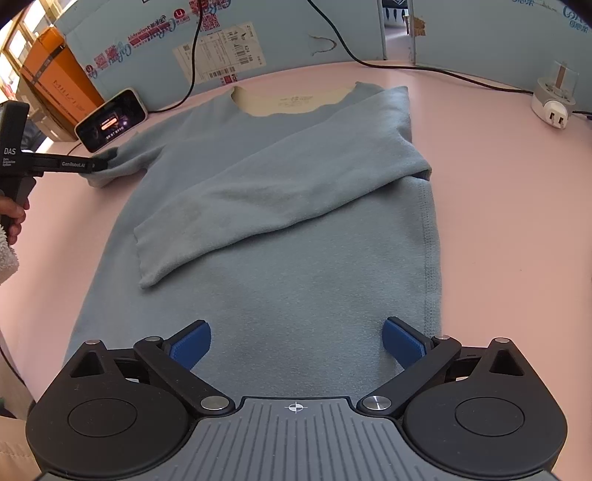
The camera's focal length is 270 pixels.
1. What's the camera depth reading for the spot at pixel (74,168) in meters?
0.232
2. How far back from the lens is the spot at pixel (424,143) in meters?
0.210
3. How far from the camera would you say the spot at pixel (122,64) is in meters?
0.293
